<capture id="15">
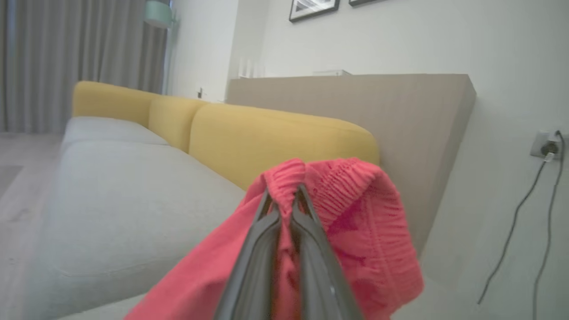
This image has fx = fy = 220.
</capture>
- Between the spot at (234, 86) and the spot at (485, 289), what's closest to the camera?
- The spot at (485, 289).
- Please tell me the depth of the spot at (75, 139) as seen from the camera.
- 113.3 cm.
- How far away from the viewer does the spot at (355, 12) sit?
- 119.9 cm.
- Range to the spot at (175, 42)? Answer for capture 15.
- 267.1 cm.
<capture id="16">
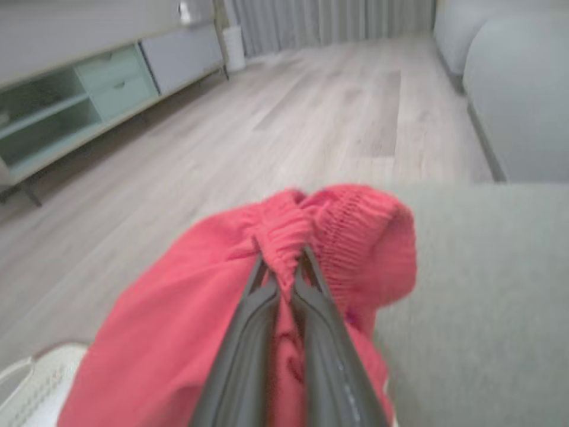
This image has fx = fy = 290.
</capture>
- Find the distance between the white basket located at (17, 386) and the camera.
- 46.4 cm.
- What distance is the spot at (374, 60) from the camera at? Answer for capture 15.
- 111.6 cm.
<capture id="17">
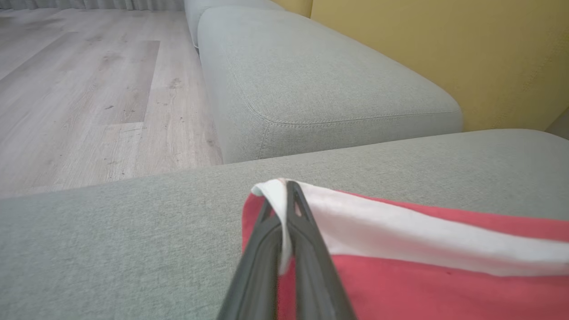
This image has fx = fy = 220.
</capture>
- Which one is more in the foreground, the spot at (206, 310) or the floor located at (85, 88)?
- The spot at (206, 310).
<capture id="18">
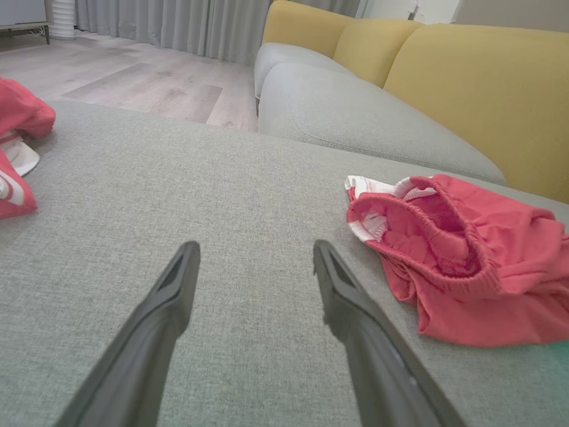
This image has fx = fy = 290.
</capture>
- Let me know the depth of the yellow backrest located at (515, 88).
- 81.7 cm.
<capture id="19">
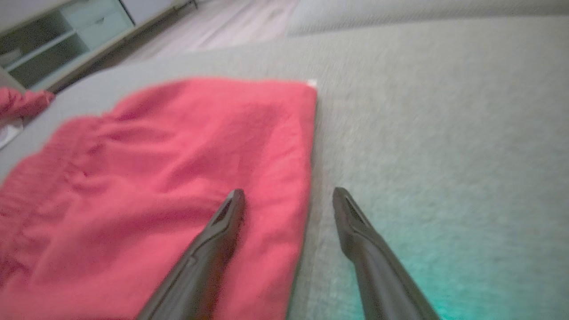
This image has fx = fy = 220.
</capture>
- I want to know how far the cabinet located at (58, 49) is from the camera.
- 149.1 cm.
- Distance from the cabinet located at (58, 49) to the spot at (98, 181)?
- 229.2 cm.
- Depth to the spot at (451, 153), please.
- 10.8 cm.
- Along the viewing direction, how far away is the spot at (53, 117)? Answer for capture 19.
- 28.8 cm.
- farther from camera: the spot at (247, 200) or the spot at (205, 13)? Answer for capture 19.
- The spot at (205, 13).
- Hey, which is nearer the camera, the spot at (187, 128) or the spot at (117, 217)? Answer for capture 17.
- The spot at (117, 217).
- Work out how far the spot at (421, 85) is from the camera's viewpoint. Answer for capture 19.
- 14.3 cm.
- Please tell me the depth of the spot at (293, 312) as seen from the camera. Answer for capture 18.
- 16.9 cm.
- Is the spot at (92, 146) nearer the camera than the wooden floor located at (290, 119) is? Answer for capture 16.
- No.
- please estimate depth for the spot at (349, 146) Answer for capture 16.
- 120.4 cm.
